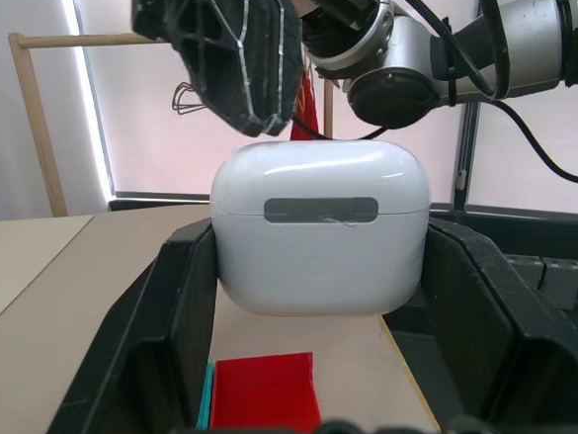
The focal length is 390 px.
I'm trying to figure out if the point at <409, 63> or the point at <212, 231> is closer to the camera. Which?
the point at <212, 231>

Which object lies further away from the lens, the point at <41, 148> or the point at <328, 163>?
the point at <41, 148>

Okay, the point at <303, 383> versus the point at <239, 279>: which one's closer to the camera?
the point at <239, 279>

